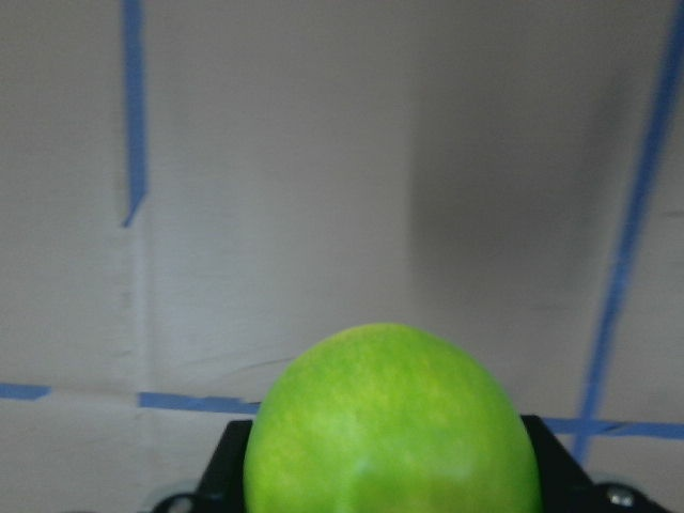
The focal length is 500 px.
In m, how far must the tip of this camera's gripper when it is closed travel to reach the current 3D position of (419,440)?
0.047

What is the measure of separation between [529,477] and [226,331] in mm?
181

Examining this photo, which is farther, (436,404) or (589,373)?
(589,373)

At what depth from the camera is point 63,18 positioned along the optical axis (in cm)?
22.7

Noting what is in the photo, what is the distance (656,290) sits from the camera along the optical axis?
25.1 centimetres

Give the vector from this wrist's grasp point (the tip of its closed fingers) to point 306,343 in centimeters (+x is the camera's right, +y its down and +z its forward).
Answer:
(-3.2, -1.1, 10.7)

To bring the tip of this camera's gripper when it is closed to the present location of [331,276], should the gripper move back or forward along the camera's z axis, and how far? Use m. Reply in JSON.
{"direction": "forward", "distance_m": 0.096}

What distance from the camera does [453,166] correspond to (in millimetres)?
238

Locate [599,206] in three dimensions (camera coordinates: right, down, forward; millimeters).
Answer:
(124, -24, 241)

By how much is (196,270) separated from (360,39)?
0.139 m

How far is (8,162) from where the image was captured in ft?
0.810

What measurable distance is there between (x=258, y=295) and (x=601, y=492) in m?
0.186

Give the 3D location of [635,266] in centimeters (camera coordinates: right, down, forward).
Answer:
(14.6, 0.5, 24.8)

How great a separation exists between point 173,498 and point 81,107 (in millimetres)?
202

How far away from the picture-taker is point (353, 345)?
0.136m

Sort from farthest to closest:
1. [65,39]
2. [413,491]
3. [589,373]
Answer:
[589,373] > [65,39] > [413,491]

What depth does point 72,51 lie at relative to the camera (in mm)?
231

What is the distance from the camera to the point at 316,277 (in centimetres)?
25.6

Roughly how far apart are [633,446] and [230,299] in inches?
9.30

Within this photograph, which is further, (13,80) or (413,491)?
(13,80)

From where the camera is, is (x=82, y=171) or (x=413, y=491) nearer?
(x=413, y=491)

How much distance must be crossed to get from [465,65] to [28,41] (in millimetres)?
203

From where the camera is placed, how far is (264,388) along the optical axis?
275 mm

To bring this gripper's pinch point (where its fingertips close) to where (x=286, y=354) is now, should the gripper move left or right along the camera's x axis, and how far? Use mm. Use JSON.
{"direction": "left", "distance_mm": 43}

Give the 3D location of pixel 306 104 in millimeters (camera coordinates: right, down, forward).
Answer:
(-18, -72, 233)

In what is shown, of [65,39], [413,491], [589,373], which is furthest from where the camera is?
[589,373]

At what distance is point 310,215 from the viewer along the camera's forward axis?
0.813 ft
